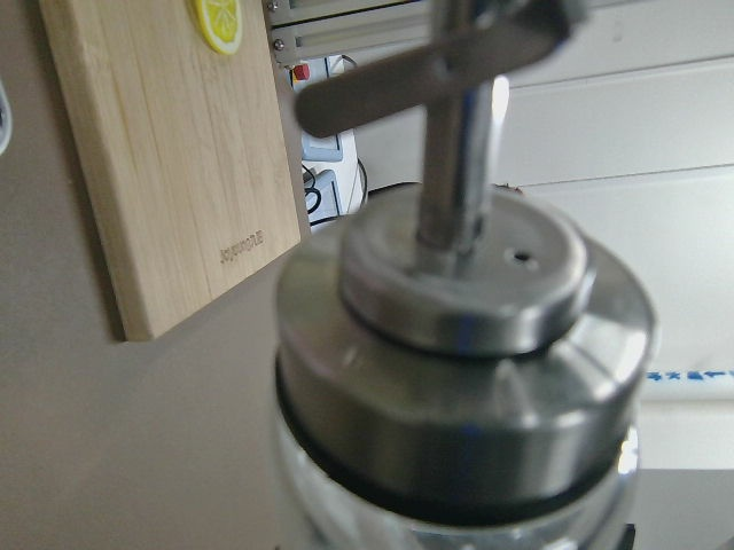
Q1. is the metal cap seen at (458, 344) nearer to camera compared to pixel (342, 49)
Return a boolean.
A1. True

Q2. how far away is pixel (342, 49) from the metal cap seen at (458, 344)
In centimeters, please. Digits only.
A2. 40.2

Q3. Depth reading at pixel (466, 199)? In centimeters, please. Digits only.
A3. 17.6

